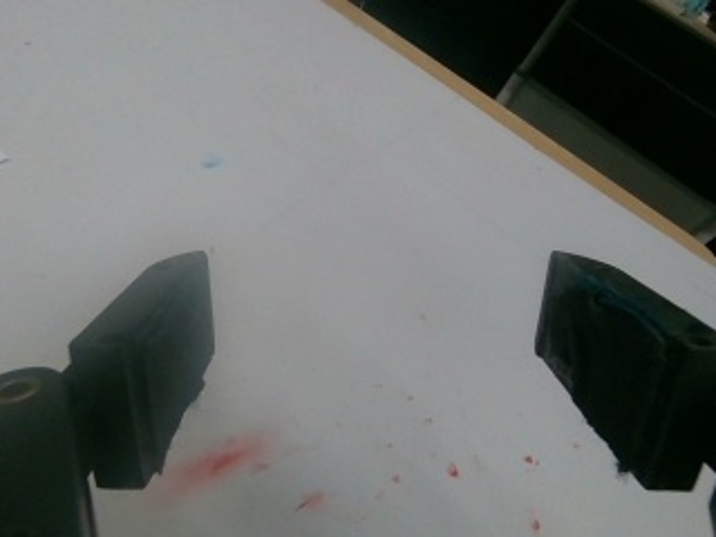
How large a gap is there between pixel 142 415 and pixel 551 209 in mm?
349

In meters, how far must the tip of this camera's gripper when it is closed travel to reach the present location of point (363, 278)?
0.12

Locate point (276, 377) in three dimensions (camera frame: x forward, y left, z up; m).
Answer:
(0.182, 0.031, -0.041)

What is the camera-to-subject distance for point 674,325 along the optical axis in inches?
2.84

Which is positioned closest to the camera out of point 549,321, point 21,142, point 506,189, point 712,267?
point 549,321

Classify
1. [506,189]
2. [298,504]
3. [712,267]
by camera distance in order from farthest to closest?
[712,267], [506,189], [298,504]

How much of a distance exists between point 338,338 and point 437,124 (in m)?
0.23

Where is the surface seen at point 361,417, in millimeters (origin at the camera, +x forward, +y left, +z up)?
(187, -1, -57)

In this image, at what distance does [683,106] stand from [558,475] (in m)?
1.60

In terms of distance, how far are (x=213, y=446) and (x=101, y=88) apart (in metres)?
0.20

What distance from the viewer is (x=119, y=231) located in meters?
0.20

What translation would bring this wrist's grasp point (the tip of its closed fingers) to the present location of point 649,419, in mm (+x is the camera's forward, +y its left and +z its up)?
(-39, -39, -16)

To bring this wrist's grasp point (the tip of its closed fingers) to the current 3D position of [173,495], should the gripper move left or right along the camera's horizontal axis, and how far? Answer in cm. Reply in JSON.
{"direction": "left", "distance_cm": 5.9}

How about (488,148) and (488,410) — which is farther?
(488,148)

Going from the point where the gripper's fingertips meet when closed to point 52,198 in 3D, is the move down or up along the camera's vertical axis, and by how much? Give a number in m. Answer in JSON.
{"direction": "up", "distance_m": 0.035}

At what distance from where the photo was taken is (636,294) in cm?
8.1

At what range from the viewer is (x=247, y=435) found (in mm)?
163

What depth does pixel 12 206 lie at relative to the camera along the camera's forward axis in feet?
0.60

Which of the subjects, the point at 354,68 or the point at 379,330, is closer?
the point at 379,330

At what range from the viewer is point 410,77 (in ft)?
1.38

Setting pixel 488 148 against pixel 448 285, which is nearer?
pixel 448 285

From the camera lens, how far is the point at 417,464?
0.18m

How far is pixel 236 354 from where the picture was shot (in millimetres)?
181

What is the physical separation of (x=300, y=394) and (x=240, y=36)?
0.28 m

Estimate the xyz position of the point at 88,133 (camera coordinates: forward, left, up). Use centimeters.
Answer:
(22.4, 12.8, 6.4)

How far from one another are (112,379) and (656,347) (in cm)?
7.6

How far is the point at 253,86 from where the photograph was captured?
31.1 centimetres
